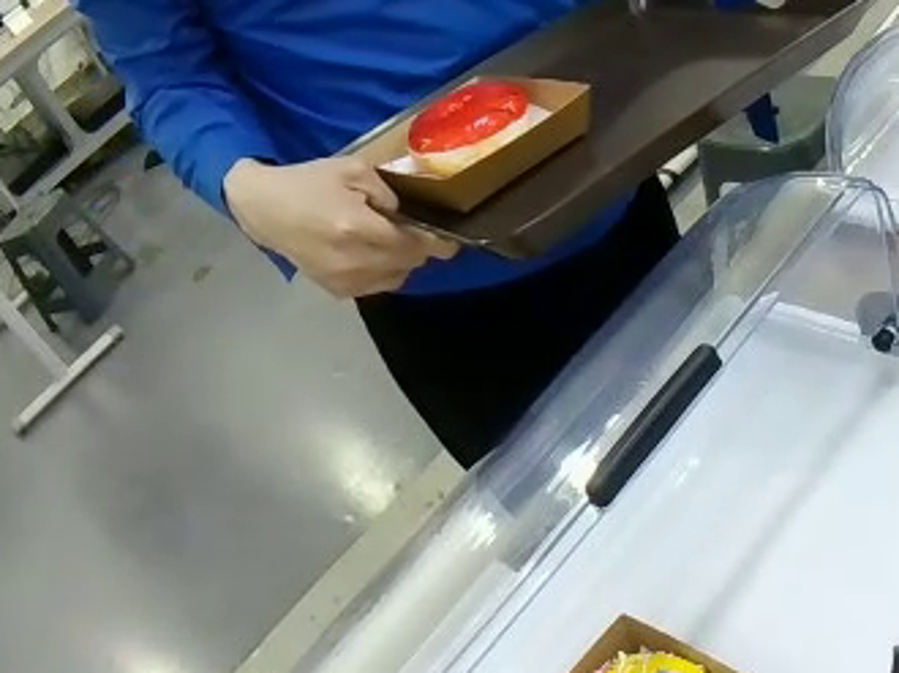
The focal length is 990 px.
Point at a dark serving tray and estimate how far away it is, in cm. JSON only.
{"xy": [671, 64], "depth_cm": 69.4}
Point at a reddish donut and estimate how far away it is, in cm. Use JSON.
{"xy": [469, 115], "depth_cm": 63.7}
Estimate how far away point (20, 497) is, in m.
2.633
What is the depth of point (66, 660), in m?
2.098
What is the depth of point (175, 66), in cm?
71.4
